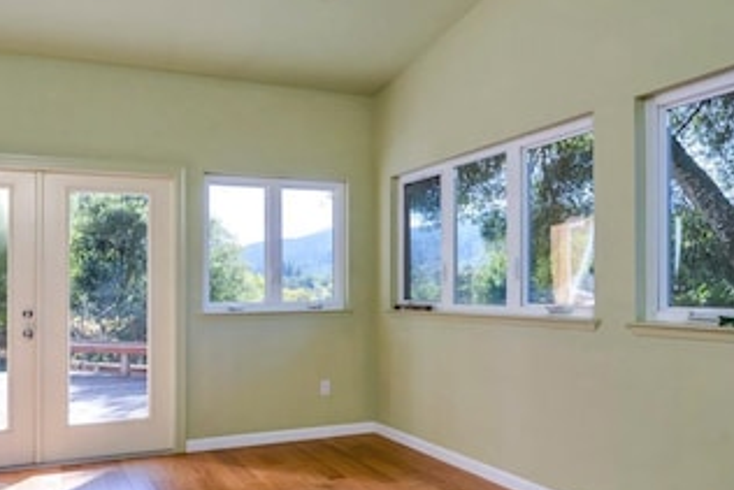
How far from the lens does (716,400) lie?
2705mm

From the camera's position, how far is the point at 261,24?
3.75 meters

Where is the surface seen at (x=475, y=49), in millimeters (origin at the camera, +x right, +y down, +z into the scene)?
(619, -1200, 3982)

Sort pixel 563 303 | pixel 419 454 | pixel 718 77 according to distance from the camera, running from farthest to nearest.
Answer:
pixel 419 454 > pixel 563 303 > pixel 718 77

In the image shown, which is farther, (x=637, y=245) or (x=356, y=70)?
(x=356, y=70)

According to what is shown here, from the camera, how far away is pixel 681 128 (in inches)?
121

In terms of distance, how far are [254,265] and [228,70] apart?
4.65ft

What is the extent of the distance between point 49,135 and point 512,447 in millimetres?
3481

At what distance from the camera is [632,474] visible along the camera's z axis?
2.97 meters

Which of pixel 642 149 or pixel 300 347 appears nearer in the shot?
pixel 642 149

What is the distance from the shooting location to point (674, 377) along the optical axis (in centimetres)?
285

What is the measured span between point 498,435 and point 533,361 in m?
0.54

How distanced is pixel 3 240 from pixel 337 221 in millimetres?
2475

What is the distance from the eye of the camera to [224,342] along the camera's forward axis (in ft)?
13.6

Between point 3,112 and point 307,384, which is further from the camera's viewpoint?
point 307,384

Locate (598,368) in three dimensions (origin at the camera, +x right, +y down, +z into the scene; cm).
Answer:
(111, 63, 316)

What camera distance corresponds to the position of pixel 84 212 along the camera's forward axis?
372 cm

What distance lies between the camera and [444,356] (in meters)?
4.11

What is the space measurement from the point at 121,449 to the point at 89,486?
0.58m

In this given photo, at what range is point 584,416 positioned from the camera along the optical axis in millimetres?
3202

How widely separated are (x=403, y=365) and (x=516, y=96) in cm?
202

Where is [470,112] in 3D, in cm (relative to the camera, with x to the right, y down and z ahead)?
(60, -82, 401)

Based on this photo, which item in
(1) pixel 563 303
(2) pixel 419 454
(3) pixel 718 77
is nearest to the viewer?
(3) pixel 718 77
